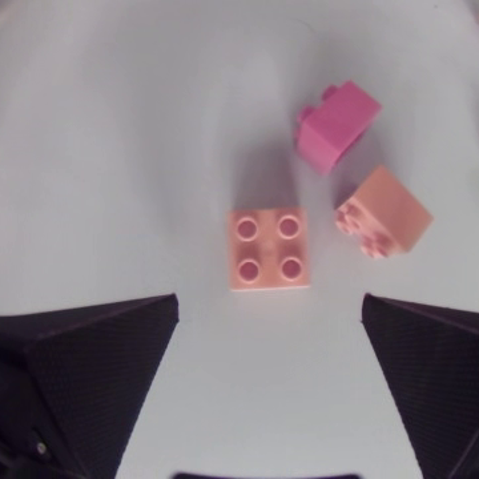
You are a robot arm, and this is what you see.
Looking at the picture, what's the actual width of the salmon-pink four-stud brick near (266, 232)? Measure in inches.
It measures about 1.1 in.
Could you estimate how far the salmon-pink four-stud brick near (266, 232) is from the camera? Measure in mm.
The depth is 116 mm.
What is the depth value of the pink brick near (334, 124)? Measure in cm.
Somewhere near 11.2 cm.
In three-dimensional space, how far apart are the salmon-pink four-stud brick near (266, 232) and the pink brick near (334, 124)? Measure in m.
Somewhere around 0.050 m.
